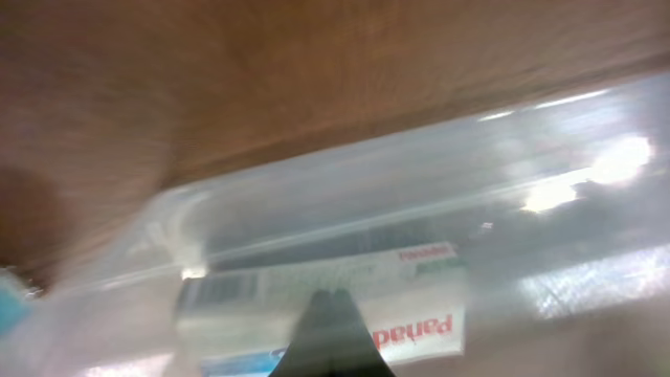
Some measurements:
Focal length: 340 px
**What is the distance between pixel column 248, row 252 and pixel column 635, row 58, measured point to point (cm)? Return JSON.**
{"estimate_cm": 18}

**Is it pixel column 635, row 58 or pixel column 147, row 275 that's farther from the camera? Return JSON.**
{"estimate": "pixel column 147, row 275"}

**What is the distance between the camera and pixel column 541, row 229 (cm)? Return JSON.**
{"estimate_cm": 16}

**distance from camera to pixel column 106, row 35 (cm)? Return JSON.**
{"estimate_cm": 11}

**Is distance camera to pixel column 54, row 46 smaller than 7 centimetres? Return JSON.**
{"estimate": false}

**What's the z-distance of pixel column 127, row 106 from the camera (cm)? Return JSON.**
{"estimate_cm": 12}

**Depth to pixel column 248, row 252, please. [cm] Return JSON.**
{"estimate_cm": 16}

